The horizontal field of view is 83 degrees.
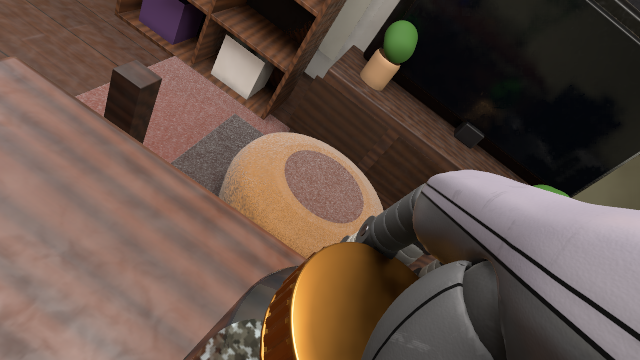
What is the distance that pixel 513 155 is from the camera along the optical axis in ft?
6.169

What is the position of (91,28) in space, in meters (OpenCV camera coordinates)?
(-1.103, -0.731, 1.740)

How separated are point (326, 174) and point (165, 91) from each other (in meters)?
0.887

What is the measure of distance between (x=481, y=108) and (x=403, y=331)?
6.370 ft

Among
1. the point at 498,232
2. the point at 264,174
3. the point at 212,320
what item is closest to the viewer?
the point at 498,232

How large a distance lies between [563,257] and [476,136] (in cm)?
197.2

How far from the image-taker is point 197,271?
43.8 cm

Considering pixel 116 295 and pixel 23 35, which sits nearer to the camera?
pixel 116 295

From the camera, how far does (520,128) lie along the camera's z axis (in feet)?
5.898

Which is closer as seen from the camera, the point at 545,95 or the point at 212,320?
the point at 212,320

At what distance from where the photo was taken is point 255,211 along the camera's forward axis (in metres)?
1.204

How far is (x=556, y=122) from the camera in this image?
1732 mm

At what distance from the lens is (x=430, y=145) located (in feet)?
5.529

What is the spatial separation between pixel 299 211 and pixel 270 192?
0.395 ft

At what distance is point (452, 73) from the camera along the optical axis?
1759mm

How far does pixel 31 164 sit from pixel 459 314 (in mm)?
502

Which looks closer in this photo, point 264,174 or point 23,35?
point 264,174

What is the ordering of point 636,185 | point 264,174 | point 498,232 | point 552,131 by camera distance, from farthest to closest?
point 636,185 > point 552,131 > point 264,174 > point 498,232

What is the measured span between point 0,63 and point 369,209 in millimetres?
1195

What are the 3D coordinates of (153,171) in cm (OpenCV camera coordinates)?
(-22.9, -1.2, 49.6)

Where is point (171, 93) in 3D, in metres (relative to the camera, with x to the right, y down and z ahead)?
(-0.706, -0.411, 1.714)

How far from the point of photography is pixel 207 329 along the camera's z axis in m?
0.401

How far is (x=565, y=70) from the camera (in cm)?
160.7
